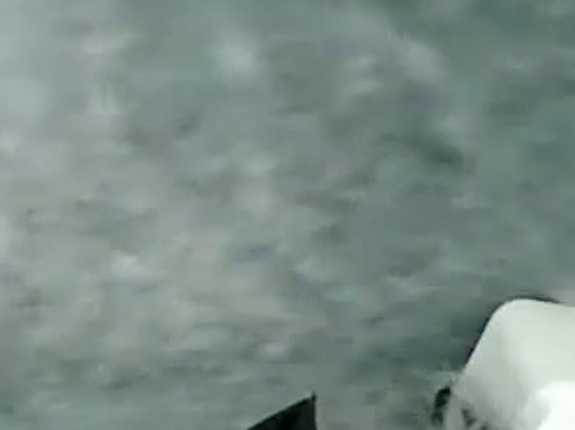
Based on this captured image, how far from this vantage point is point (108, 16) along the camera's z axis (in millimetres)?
105

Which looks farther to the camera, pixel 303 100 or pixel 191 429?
pixel 191 429

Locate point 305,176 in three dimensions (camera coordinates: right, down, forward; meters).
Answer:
(0.002, -0.005, 0.114)

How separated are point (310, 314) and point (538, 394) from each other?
34 millimetres

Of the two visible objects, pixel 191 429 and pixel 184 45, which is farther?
pixel 191 429

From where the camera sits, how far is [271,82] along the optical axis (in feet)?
0.356

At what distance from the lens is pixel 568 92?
10.8 centimetres

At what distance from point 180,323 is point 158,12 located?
4.4 centimetres

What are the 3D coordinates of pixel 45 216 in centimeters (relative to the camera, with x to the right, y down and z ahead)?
(-3.1, 0.0, 11.8)

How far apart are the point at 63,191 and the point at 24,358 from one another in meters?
0.028

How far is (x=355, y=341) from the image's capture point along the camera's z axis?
0.128m

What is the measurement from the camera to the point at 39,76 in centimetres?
10.9

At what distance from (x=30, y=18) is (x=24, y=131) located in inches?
0.55

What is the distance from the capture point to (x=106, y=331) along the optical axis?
0.414 ft

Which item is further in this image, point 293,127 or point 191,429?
point 191,429

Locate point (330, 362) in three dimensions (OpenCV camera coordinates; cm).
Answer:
(0.6, 2.2, 13.0)

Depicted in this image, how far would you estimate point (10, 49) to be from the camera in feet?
0.353

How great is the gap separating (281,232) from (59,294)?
32 mm

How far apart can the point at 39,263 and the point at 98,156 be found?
1.8cm

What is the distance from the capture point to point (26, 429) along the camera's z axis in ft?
0.443

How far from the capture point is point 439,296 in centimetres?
12.4
